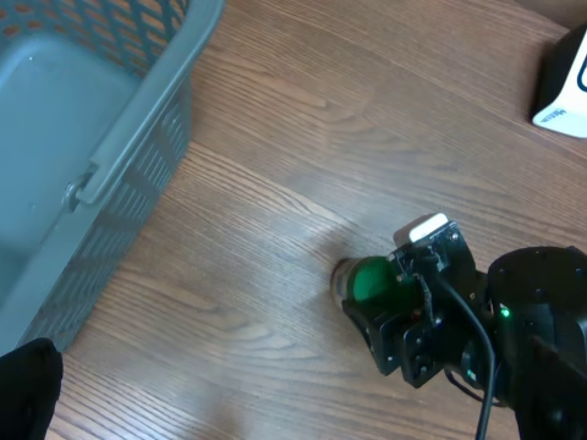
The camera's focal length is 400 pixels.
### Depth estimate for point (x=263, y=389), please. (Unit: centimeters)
45.5 cm

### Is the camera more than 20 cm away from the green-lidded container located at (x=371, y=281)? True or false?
true

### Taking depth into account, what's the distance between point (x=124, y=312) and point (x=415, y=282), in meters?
0.317 m

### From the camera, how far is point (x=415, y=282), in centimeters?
34.4 cm

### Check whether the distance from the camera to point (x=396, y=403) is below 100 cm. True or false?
true

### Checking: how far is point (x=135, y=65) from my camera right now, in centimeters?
43.3 cm

